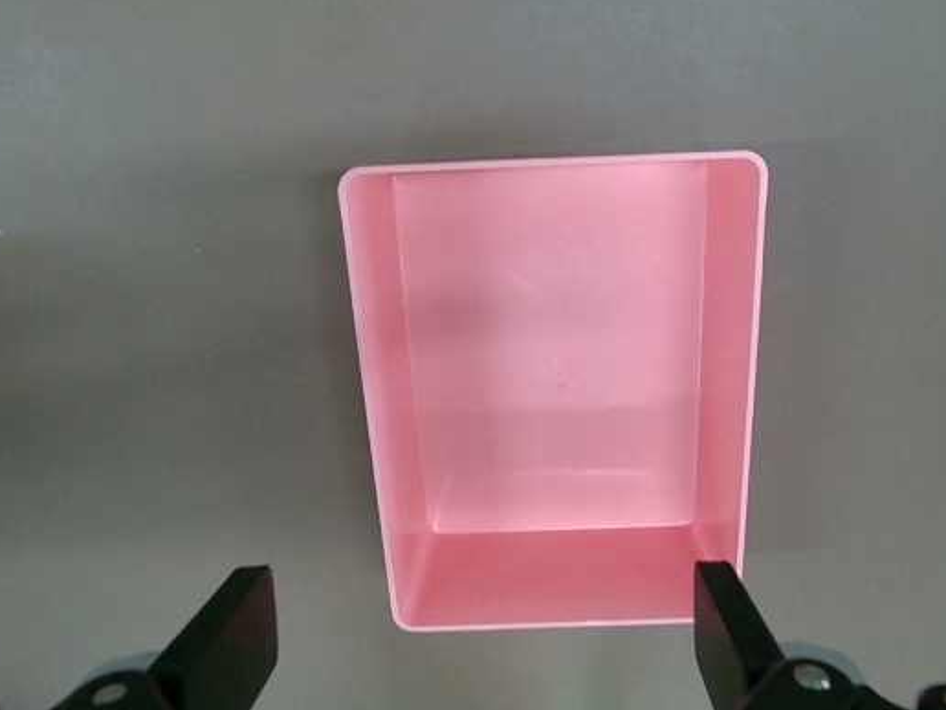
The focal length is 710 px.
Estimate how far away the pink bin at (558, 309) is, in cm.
49.7
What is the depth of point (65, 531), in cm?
58.7
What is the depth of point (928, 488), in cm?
57.0
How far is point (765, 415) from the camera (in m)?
0.550
